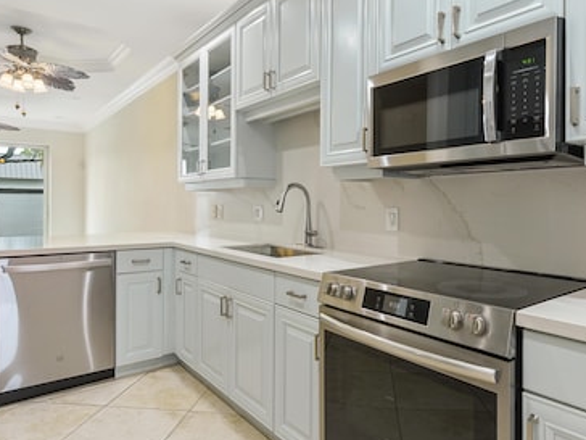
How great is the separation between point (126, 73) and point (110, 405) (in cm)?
385

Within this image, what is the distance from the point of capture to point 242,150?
3.06 m

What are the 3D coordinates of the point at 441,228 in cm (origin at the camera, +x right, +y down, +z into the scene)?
(68, 4, 205)

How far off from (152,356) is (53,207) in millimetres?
6707

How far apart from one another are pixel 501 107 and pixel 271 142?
1.94 meters

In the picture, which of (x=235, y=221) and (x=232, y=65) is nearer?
(x=232, y=65)

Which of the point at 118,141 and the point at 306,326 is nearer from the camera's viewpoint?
the point at 306,326

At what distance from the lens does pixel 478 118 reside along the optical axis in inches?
58.4

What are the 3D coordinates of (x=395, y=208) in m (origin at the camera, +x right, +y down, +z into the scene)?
(0.51, -0.06, 2.27)

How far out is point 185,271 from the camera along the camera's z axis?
10.2 ft

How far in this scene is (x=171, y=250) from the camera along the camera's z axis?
3.32 metres

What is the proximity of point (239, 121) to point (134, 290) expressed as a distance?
4.41 ft

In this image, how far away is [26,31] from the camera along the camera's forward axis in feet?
13.7

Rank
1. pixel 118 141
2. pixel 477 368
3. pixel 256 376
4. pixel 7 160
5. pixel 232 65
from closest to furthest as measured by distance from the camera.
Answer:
pixel 477 368
pixel 256 376
pixel 232 65
pixel 118 141
pixel 7 160

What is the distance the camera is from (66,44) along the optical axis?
4590mm

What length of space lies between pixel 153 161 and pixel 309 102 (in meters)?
3.38

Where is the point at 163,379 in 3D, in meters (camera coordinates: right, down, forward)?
(-0.86, 1.07, 3.12)

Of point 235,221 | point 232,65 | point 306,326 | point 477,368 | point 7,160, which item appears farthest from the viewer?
point 7,160

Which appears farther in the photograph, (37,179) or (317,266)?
(37,179)

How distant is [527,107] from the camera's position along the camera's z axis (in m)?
1.35

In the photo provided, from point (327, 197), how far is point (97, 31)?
111 inches

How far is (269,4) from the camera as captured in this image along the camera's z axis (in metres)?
2.62

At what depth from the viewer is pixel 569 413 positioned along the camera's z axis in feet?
3.44
